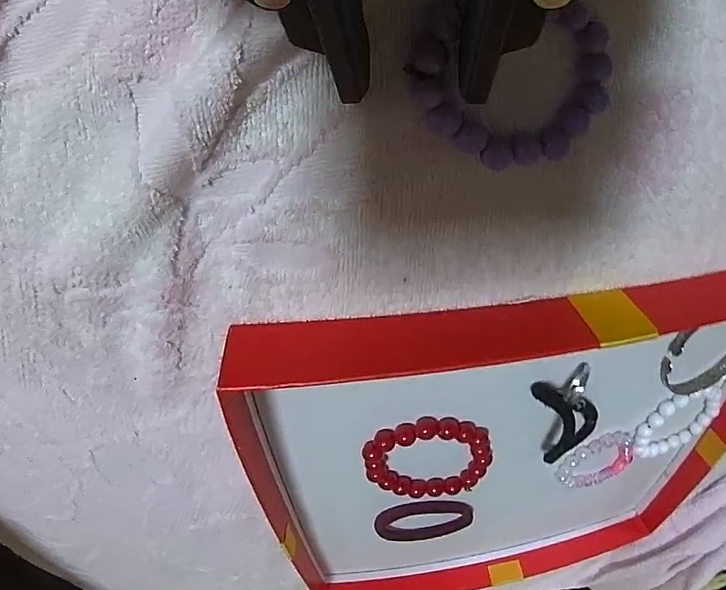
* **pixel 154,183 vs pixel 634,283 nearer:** pixel 154,183
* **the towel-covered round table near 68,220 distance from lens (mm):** 141
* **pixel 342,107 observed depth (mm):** 124
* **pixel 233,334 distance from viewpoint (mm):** 168
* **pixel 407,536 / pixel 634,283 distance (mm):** 200
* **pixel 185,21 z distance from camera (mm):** 105
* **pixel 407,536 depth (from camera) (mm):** 274
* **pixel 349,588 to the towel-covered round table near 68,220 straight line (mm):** 315
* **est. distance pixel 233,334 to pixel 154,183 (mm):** 60
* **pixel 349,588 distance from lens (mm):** 323
